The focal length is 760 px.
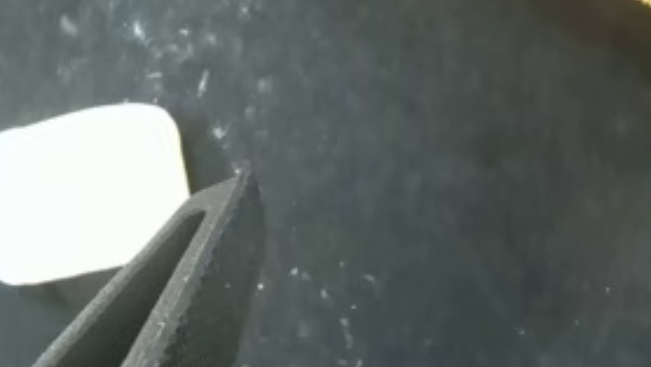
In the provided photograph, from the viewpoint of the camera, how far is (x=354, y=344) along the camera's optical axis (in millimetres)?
291

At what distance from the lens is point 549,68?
281mm

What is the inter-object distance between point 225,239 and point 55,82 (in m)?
0.26

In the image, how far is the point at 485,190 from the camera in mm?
282

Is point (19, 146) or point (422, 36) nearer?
point (422, 36)

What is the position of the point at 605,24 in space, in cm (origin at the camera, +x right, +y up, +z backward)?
(10.5, 6.0, -27.6)

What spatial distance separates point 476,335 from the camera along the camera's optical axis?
0.902ft

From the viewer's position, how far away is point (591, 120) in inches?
10.72

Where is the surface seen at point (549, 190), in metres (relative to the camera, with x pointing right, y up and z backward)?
(0.083, -0.002, -0.274)

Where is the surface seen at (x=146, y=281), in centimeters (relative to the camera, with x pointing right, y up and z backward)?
(-2.3, -1.3, -10.6)

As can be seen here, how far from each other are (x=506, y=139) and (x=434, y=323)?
7.5cm

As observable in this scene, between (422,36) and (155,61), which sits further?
(155,61)

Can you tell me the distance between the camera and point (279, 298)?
1.001 ft

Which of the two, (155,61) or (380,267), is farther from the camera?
(155,61)

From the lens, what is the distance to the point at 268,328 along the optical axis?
30.5 cm

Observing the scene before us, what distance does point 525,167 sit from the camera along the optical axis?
27.8cm

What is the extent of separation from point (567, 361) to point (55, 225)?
0.20 meters

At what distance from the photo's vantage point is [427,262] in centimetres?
28.6

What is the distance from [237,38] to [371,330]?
0.13 m

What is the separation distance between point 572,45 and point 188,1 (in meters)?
0.16
